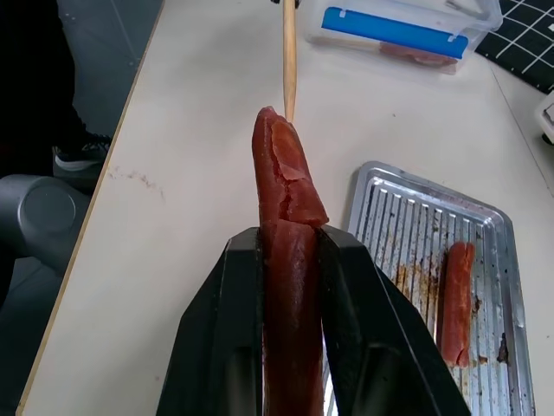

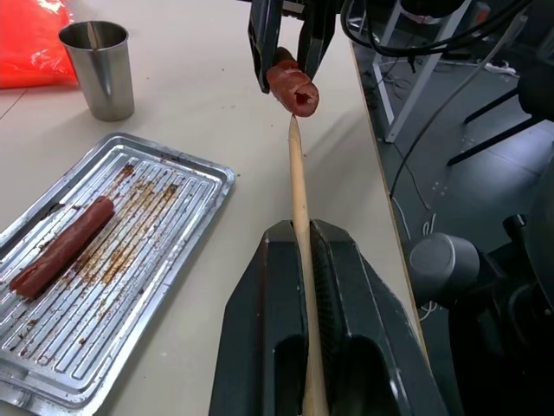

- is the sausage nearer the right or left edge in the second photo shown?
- Left
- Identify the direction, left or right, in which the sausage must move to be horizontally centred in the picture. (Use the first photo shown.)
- Left
